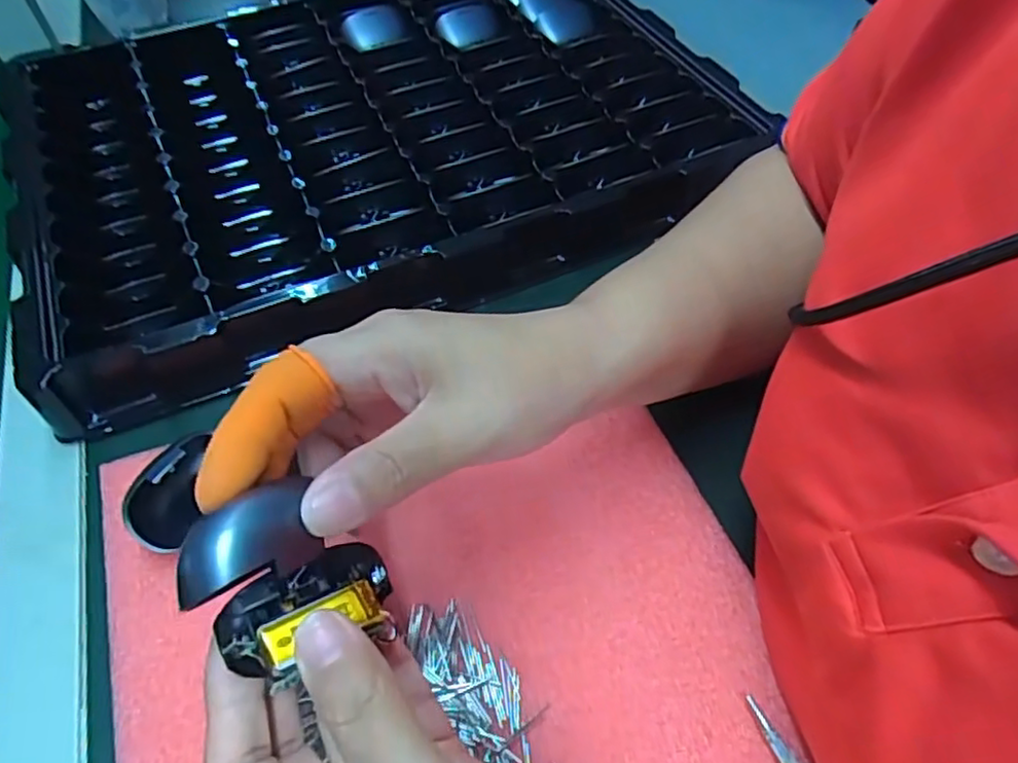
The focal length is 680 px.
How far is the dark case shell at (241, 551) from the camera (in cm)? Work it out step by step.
Edge pixels: (177, 598), (323, 543)
Real span ≈ 4.7 cm
Apparent span = √((323 − 177)² + (598 − 543)²) = 156 px
Distance from the camera = focal length × real span ÷ apparent span = 680 × 4.7 ÷ 156 = 20.5 cm
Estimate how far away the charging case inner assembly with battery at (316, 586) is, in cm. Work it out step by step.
Edge pixels: (216, 645), (391, 582)
Real span ≈ 5.8 cm
Apparent span = √((391 − 216)² + (645 − 582)²) = 186 px
Distance from the camera = focal length × real span ÷ apparent span = 680 × 5.8 ÷ 186 = 21.2 cm
